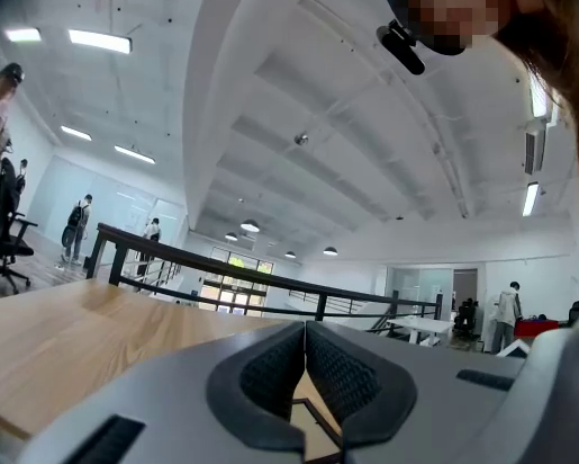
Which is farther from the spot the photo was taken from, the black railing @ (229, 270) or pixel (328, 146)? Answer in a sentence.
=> When the black railing @ (229, 270) and pixel (328, 146) are compared by camera distance, the farther is pixel (328, 146).
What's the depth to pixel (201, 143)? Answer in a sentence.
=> From the look of it, pixel (201, 143) is 187 cm from the camera.
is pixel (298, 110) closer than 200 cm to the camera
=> no
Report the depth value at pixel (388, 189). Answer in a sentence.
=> The depth of pixel (388, 189) is 409 cm.
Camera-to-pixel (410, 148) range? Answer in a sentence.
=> The distance from the camera to pixel (410, 148) is 265 cm.
